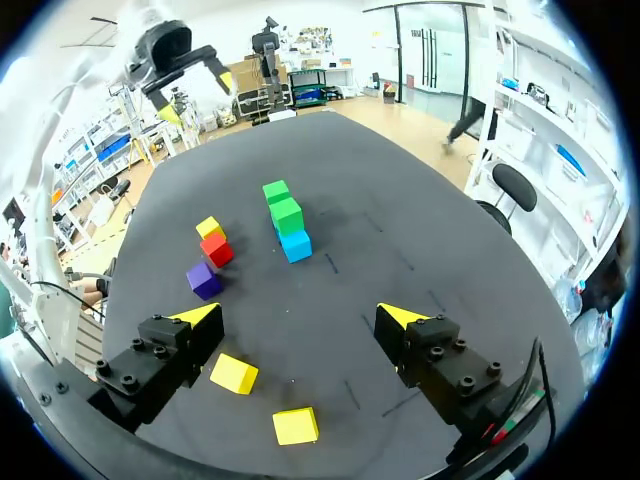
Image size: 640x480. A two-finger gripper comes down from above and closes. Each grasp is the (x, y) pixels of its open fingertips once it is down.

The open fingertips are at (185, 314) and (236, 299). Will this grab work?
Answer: No

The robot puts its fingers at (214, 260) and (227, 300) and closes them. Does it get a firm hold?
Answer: No

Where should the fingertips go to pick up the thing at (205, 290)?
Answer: [[191, 294], [224, 274]]

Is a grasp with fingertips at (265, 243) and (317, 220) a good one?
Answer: Yes

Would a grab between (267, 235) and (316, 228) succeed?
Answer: Yes

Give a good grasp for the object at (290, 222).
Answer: [[271, 238], [311, 224]]

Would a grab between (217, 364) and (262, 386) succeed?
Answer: Yes

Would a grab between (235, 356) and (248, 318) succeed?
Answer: No

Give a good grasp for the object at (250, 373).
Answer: [[229, 403], [249, 346]]

